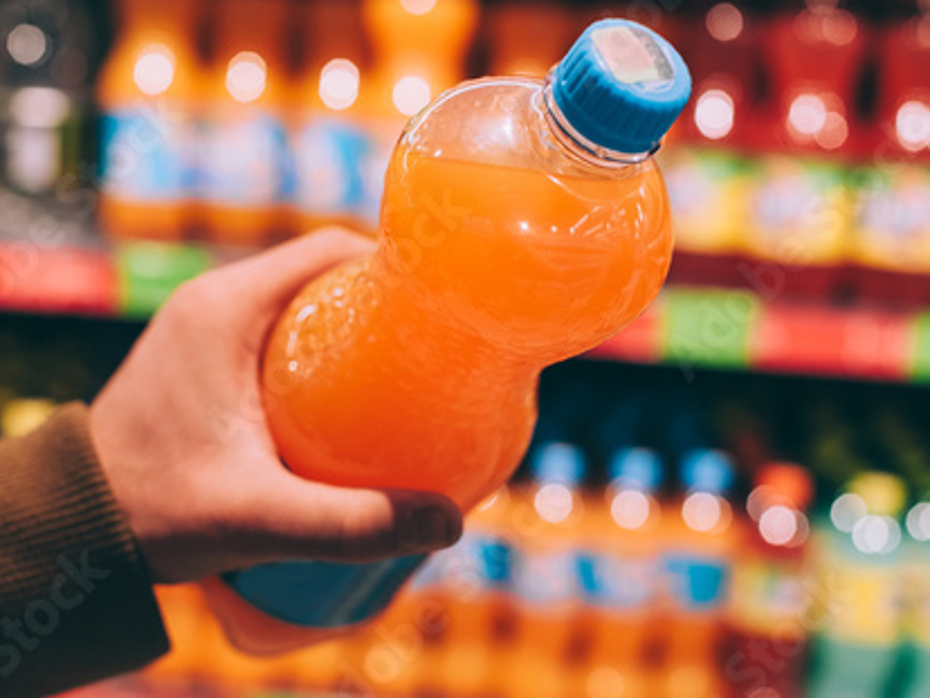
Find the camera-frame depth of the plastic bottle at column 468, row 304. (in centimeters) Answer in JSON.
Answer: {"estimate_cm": 42.6}
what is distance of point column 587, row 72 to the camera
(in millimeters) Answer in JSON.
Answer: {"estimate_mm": 386}
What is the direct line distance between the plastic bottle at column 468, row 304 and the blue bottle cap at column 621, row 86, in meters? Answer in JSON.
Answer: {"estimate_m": 0.077}
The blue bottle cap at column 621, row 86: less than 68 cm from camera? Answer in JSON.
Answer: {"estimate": true}
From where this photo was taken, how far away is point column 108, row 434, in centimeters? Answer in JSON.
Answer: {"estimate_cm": 49.3}
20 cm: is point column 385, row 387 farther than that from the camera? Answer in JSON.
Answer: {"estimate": true}
